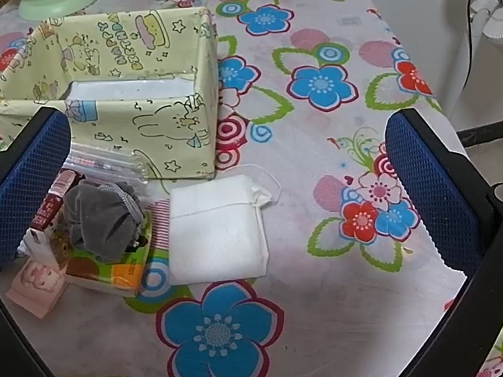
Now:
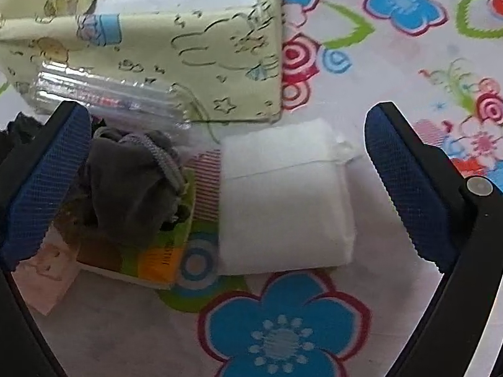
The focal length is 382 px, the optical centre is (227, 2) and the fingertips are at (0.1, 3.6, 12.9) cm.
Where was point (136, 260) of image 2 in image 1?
[110, 271]
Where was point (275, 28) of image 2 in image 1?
[206, 111]
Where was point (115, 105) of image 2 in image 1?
[92, 165]
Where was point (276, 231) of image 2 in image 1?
[209, 252]
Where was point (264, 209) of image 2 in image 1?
[201, 238]
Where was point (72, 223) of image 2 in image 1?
[63, 247]
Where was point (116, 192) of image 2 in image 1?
[95, 221]
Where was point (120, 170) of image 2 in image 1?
[98, 205]
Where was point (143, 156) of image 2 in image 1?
[113, 196]
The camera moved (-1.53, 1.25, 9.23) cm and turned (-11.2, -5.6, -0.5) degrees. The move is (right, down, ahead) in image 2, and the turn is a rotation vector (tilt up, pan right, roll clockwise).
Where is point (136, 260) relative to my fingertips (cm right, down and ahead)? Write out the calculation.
Same point in image 1: (110, 271)
Lens distortion: too large to triangulate
Depth by eye ≈ 15.8 cm
Right of the camera ≈ -4.6 cm
Down from the camera ≈ 13.1 cm
Offset = (right, down, depth) - fingertips = (-4.6, 13.1, 15.8) - (0.1, 3.6, 12.9) = (-4.7, 9.5, 2.9) cm
Between the fingers? no
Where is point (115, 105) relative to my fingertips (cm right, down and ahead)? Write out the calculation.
Same point in image 1: (92, 165)
Lens distortion: too large to triangulate
Depth by eye ≈ 22.3 cm
Right of the camera ≈ -6.9 cm
Down from the camera ≈ 6.4 cm
Offset = (right, down, depth) - fingertips = (-6.9, 6.4, 22.3) - (0.1, 3.6, 12.9) = (-7.0, 2.8, 9.4) cm
Between the fingers? no
